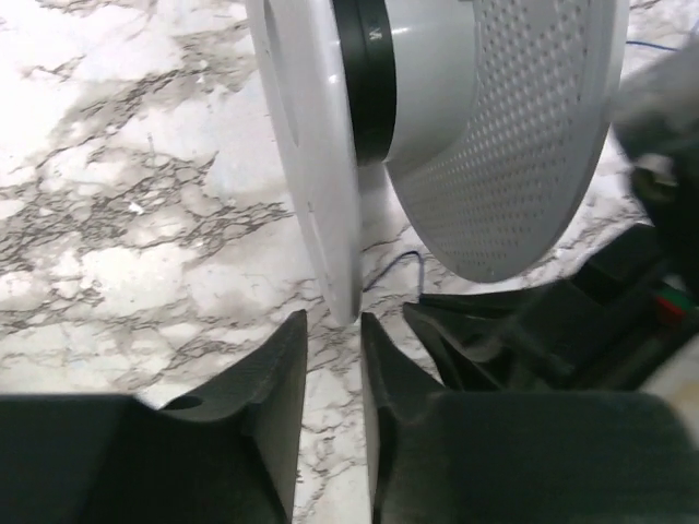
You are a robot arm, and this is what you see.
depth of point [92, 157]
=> Somewhere near 24.8 centimetres.
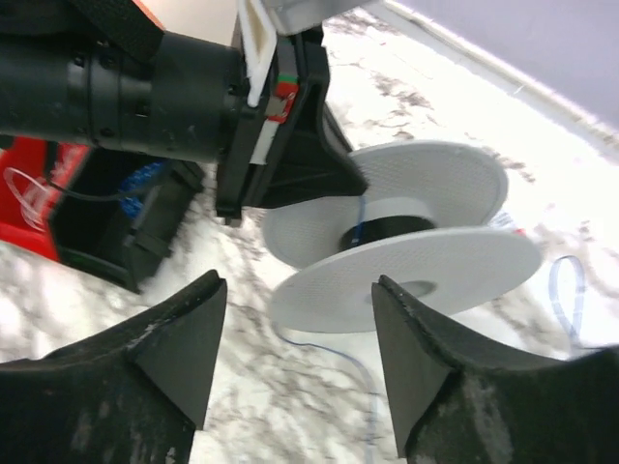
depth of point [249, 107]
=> Somewhere near 14.7 centimetres.
